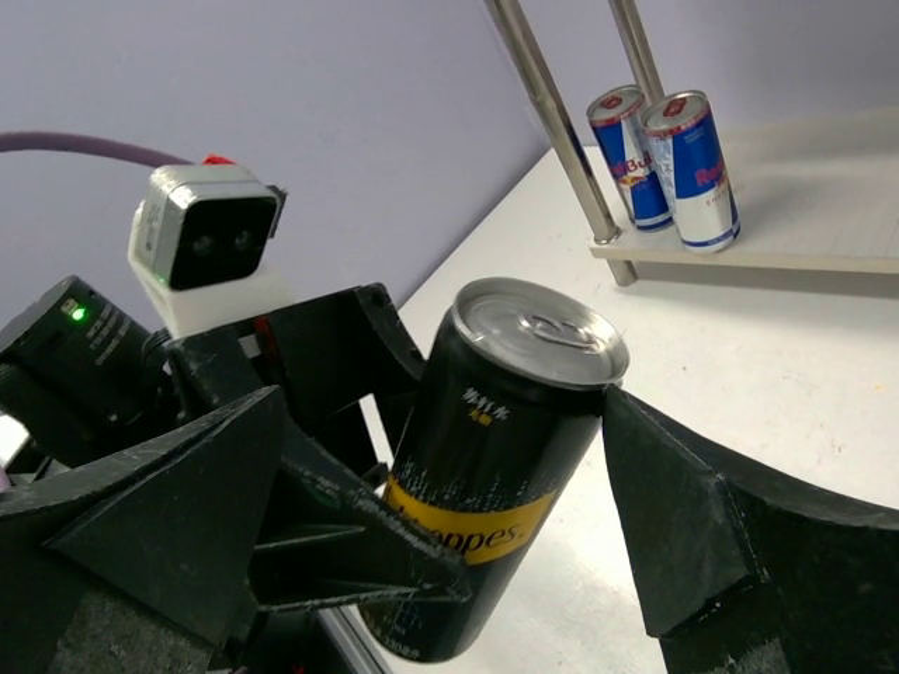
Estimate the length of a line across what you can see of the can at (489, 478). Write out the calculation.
True size ≈ 5.2 cm
Endpoints: (402, 439), (551, 507)
Size in pixels = √((551 - 402)² + (507 - 439)²) = 164 px
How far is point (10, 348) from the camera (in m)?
0.215
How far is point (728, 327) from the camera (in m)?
0.513
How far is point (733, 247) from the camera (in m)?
0.485
